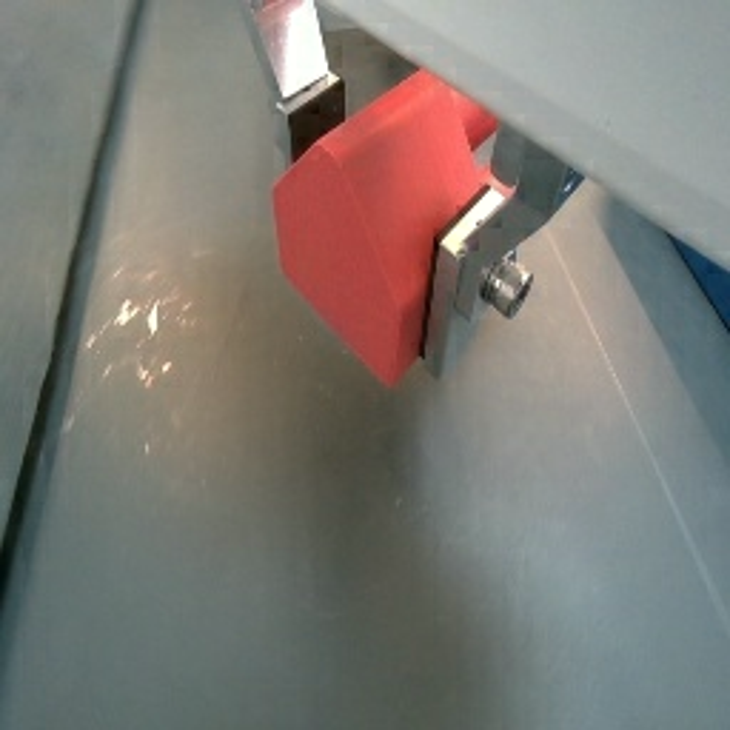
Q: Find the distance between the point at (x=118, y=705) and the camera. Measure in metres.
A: roughly 0.142 m
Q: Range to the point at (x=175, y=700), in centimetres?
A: roughly 14.3 cm
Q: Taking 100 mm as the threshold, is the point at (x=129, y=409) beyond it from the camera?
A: yes
